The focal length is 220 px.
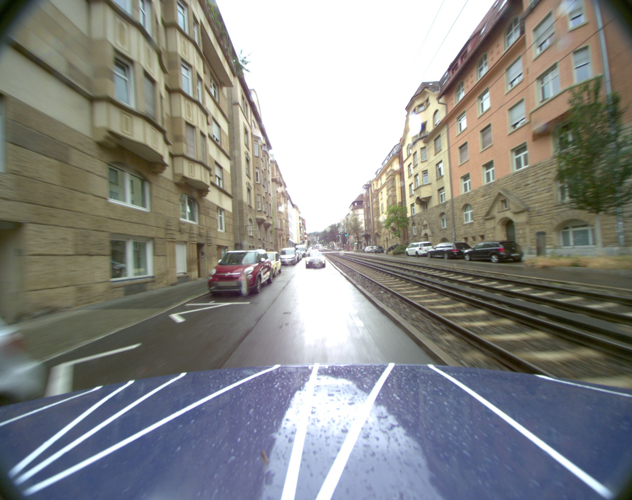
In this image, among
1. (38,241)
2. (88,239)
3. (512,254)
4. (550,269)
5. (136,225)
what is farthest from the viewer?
(512,254)

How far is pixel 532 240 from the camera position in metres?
16.6

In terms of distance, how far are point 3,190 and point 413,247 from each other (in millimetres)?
27959

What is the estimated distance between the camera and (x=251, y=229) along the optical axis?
79.3 feet

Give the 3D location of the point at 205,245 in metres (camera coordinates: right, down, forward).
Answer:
(-6.87, -0.42, 13.67)

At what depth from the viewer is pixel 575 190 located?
10002 millimetres

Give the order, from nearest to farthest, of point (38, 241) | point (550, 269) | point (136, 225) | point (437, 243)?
point (38, 241) → point (136, 225) → point (550, 269) → point (437, 243)

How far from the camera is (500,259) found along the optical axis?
14256mm

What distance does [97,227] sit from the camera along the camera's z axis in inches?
274

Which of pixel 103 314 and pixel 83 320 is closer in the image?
pixel 83 320

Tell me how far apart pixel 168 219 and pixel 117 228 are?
2749 mm

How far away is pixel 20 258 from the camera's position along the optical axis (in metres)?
5.17

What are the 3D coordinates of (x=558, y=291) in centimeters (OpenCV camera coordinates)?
(735, 118, 674)

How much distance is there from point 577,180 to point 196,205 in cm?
1963

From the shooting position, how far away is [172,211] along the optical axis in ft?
35.0

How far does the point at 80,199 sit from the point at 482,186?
2752 cm

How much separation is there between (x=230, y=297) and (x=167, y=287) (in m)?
4.56

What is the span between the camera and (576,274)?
9767mm

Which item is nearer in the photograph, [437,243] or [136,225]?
[136,225]

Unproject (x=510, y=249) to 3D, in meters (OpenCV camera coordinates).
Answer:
(12.25, -0.17, 14.08)

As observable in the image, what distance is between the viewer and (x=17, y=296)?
517 centimetres

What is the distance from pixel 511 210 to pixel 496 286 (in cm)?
1431

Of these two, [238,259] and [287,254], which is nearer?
[238,259]
